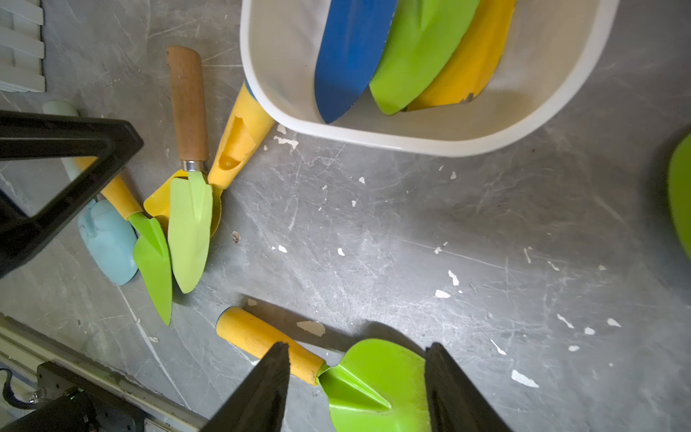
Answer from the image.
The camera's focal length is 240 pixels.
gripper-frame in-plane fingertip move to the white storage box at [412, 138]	Right by 2.7 centimeters, up by 6.9 centimeters
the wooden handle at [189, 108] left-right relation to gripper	Left
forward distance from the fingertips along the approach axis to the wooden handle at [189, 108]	14.8 centimeters
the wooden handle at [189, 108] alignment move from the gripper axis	Left by 13.1 centimeters, up by 7.3 centimeters
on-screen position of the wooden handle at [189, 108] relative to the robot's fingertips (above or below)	Above
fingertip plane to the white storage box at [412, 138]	4.9 centimeters
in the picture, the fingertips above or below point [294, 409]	Above
